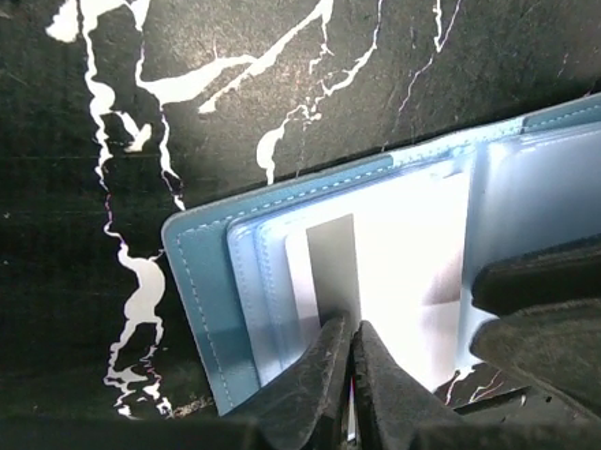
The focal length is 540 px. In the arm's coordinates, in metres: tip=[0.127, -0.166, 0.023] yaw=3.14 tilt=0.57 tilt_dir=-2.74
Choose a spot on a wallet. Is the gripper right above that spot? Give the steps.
Wallet: at (383, 237)
Spot straight below the gripper: (331, 303)
Gap right in the picture ≈ 0.013 m
Gap up in the picture ≈ 0.023 m
Picture right, in the arm's axes = (cos(yaw), sin(yaw)) = (cos(3.14), sin(3.14)) = (-1.000, 0.002)
Picture up, in the arm's axes = (-sin(yaw), cos(yaw)) = (-0.002, -1.000)
Move = gap right × picture right + gap up × picture up = 0.013 × (-1.000, 0.002) + 0.023 × (-0.002, -1.000) = (-0.013, -0.023) m
Goal = tip + move = (0.127, -0.166) + (-0.013, -0.023) = (0.114, -0.189) m
Distance to move = √((-0.013)² + (-0.023)²) = 0.026 m
Lined up (within 0.02 m)? 0.026 ≥ 0.02, so no
